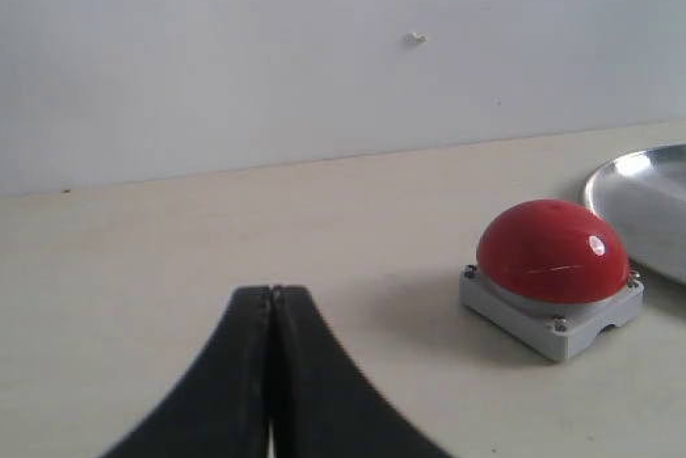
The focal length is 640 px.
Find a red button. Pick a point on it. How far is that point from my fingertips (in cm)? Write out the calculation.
Where the fingertips would meet: pixel (277, 333), depth ≈ 12.0 cm
Red button: pixel (548, 249), depth ≈ 40.1 cm
Ahead = object depth - fingertip depth = 40.1 - 12.0 = 28.1 cm
Right of the fingertips ≈ 17.2 cm
Down from the fingertips ≈ 2.3 cm
Total distance = √(ahead² + right² + down²) = √(28.1² + 17.2² + 2.3²) = 33.0 cm
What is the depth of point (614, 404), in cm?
36.7
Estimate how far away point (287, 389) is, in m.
0.085
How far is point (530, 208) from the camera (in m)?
0.425
